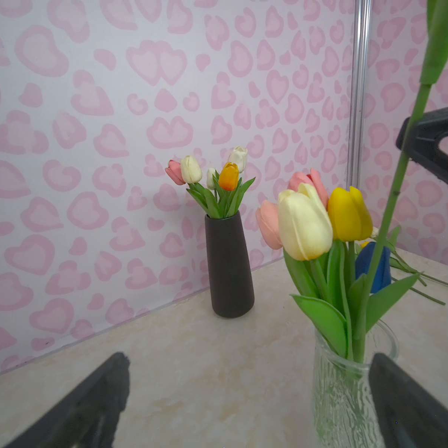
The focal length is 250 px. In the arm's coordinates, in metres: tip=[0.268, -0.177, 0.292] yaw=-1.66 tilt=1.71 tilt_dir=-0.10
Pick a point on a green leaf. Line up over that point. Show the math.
Green leaf: pixel (328, 321)
Going straight down, the gripper lands: below the picture
Offset right in the picture: about 0.057 m
Offset up in the picture: about 0.075 m
Picture right, in the arm's axes = (cos(yaw), sin(yaw)) = (cos(-1.66), sin(-1.66)) = (-0.089, -0.996)
Picture up, in the arm's axes = (-sin(yaw), cos(yaw)) = (0.996, -0.089)
Move = offset right * picture right + offset up * picture up = 0.057 * (-0.089, -0.996) + 0.075 * (0.996, -0.089) = (0.070, -0.063) m
Target = tip + move = (0.268, -0.177) + (0.070, -0.063) = (0.338, -0.240) m
Distance to move = sqrt(0.070^2 + (-0.063)^2) = 0.094 m
Lined up before moving (within 0.02 m)? 0.094 >= 0.02, so no
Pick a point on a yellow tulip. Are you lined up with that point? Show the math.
Yellow tulip: pixel (348, 213)
Going straight down, the gripper lands: below the picture
Offset right in the picture: about 0.085 m
Offset up in the picture: about 0.118 m
Picture right, in the arm's axes = (cos(yaw), sin(yaw)) = (cos(-1.66), sin(-1.66)) = (-0.089, -0.996)
Picture up, in the arm's axes = (-sin(yaw), cos(yaw)) = (0.996, -0.089)
Move = offset right * picture right + offset up * picture up = 0.085 * (-0.089, -0.996) + 0.118 * (0.996, -0.089) = (0.110, -0.095) m
Target = tip + move = (0.268, -0.177) + (0.110, -0.095) = (0.378, -0.272) m
Distance to move = sqrt(0.110^2 + (-0.095)^2) = 0.145 m
Lined up (within 0.02 m)? 0.145 >= 0.02, so no
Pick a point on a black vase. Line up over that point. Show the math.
Black vase: pixel (229, 265)
Going straight down, the gripper lands: below the picture
Offset right in the picture: about -0.042 m
Offset up in the picture: about 0.380 m
Picture right, in the arm's axes = (cos(yaw), sin(yaw)) = (cos(-1.66), sin(-1.66)) = (-0.089, -0.996)
Picture up, in the arm's axes = (-sin(yaw), cos(yaw)) = (0.996, -0.089)
Move = offset right * picture right + offset up * picture up = -0.042 * (-0.089, -0.996) + 0.380 * (0.996, -0.089) = (0.382, 0.008) m
Target = tip + move = (0.268, -0.177) + (0.382, 0.008) = (0.650, -0.169) m
Distance to move = sqrt(0.382^2 + 0.008^2) = 0.382 m
Lined up before moving (within 0.02 m)? 0.382 >= 0.02, so no
